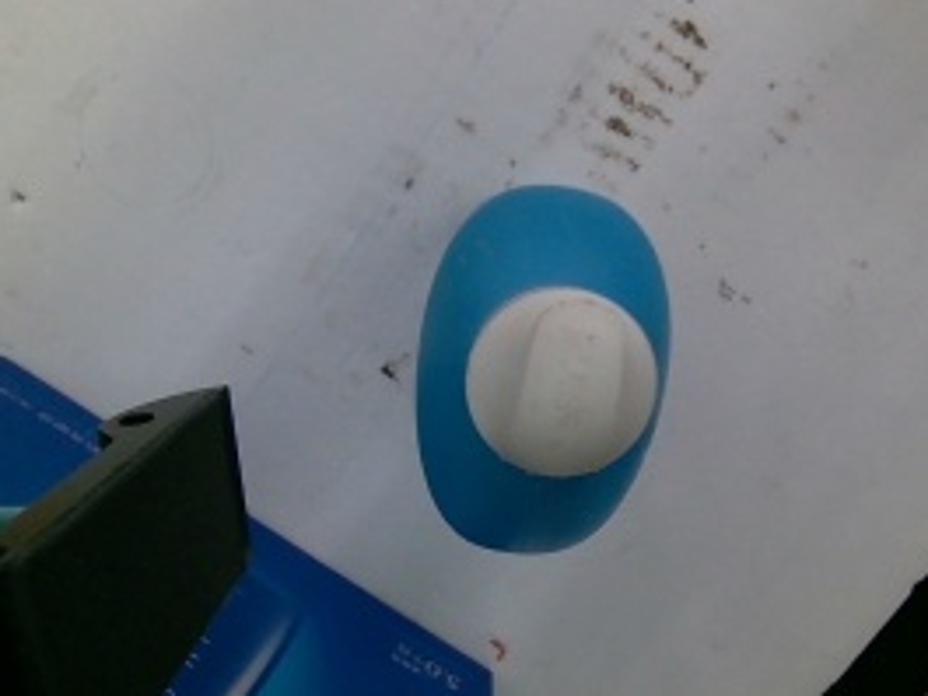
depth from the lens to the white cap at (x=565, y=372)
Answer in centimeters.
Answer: Roughly 12.2 cm from the viewpoint.
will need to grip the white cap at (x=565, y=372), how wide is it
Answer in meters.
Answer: Probably around 0.032 m.
